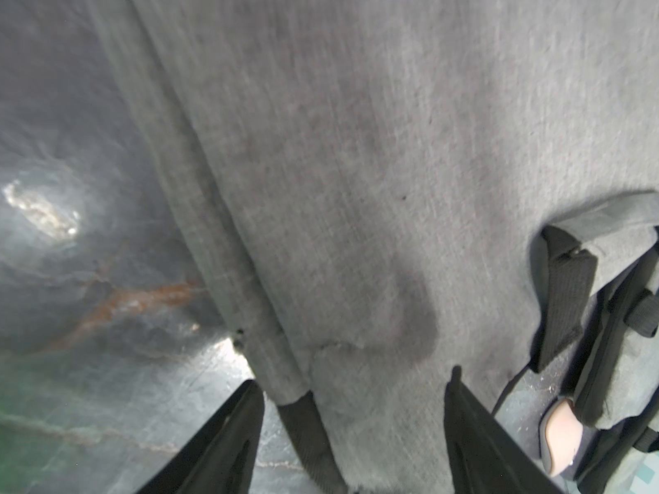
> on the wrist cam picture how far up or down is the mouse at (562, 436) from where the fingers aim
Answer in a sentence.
Viewed through the wrist-mounted camera, the mouse at (562, 436) is displaced vertically from the gripper's boresight by 22.8 cm down.
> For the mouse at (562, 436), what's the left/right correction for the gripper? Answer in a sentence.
Laterally, the mouse at (562, 436) lies away from the gripper tips by 23.5 cm to the right.
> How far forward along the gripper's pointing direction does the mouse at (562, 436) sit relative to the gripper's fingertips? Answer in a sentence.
Along where the gripper points, the separation between its tips and the mouse at (562, 436) is 11.7 cm.
